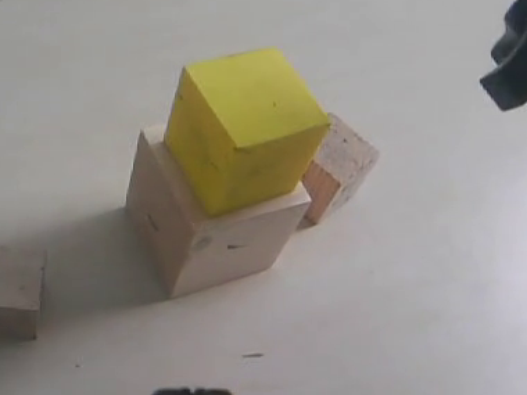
the top cube at (247,126) span across ... 8.1 cm.
